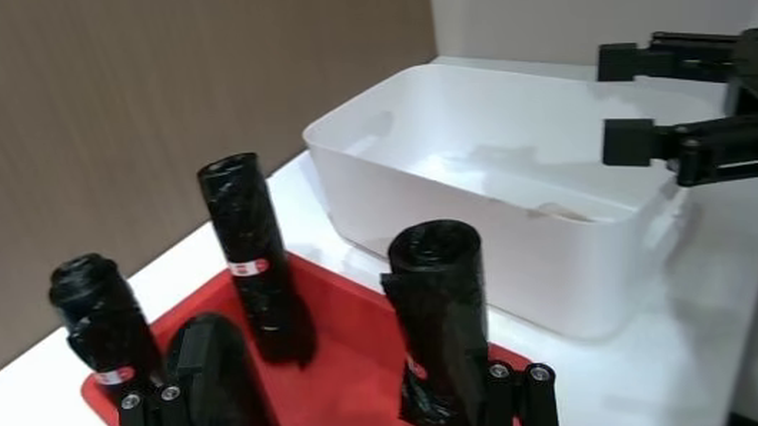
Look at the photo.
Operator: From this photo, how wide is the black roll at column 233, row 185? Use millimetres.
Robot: Roughly 41 mm.
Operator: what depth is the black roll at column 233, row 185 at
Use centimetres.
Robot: Roughly 38.3 cm.
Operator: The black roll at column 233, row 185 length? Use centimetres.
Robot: Roughly 15.7 cm.
